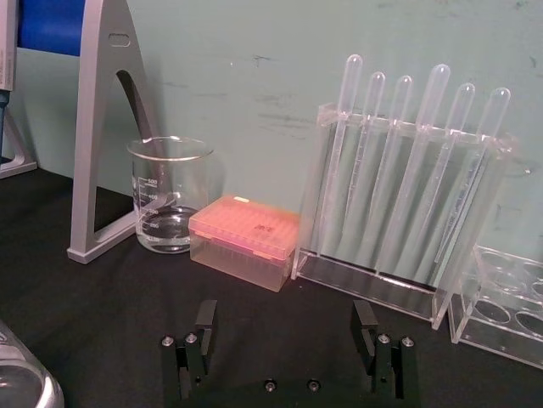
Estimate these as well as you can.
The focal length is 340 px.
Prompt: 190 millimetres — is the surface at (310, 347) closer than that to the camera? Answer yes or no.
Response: No.

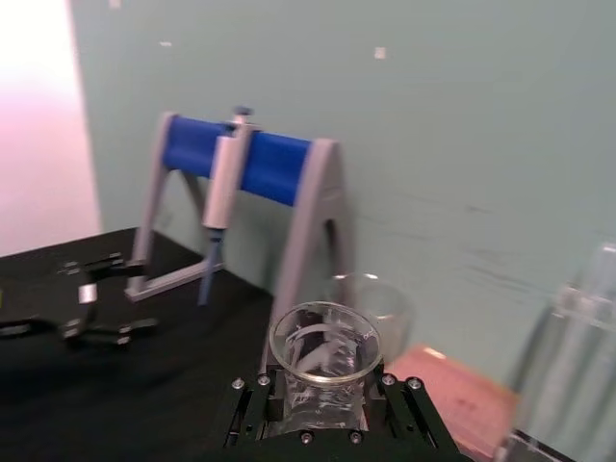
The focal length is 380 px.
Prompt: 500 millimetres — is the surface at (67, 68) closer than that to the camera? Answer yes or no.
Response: No.

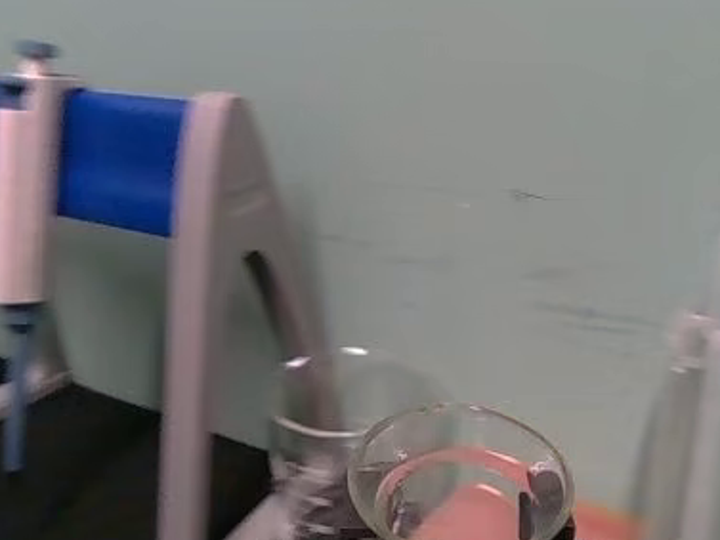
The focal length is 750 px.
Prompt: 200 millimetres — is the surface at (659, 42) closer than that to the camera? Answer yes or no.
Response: No.

